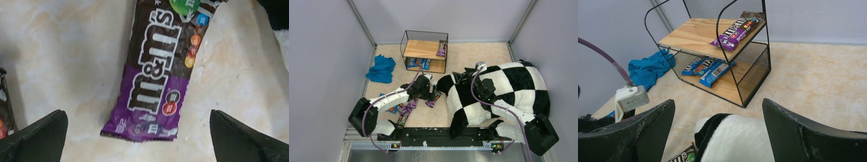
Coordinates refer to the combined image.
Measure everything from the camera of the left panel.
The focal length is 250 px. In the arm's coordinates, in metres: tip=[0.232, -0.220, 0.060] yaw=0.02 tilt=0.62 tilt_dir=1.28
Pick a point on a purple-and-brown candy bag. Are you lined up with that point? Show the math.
Purple-and-brown candy bag: pixel (160, 56)
Where the gripper would land if lowered vertically: (128, 100)
Error right in the image ~ 0.022 m
Error up in the image ~ 0.032 m
Image right, in the arm's axes = (cos(yaw), sin(yaw)) = (cos(0.02), sin(0.02)) = (1.000, 0.020)
Image up, in the arm's axes = (-sin(yaw), cos(yaw)) = (-0.020, 1.000)
Move = error right * image right + error up * image up = 0.022 * (1.000, 0.020) + 0.032 * (-0.020, 1.000) = (0.021, 0.032) m
New position = tip + move = (0.232, -0.220) + (0.021, 0.032) = (0.253, -0.188) m
Distance to move = sqrt(0.021**2 + 0.032**2) = 0.038 m
Lined up (within 0.02 m)? 0.038 >= 0.02, so no
